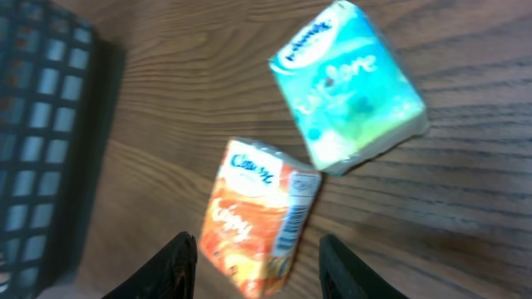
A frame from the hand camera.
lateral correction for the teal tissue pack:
right
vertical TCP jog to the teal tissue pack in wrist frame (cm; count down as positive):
-4
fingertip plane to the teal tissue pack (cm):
4
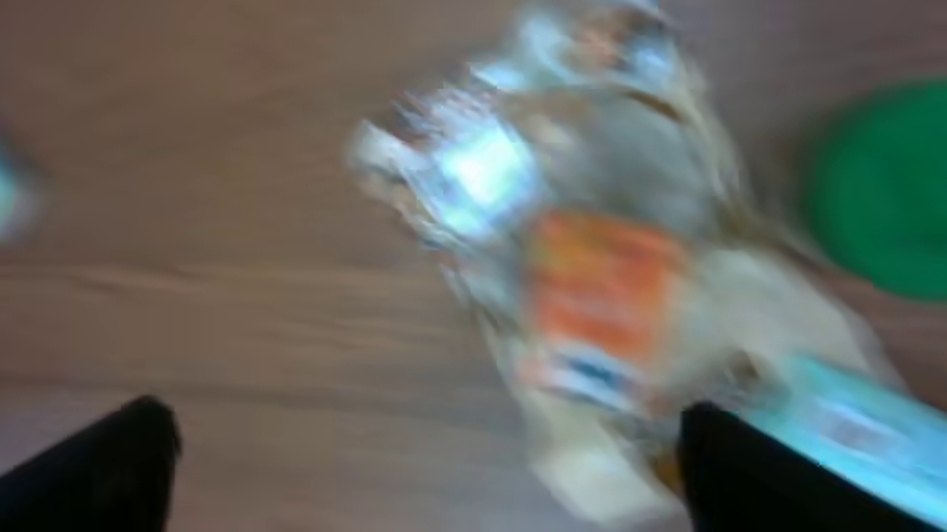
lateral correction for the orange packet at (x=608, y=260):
right
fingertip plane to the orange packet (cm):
11
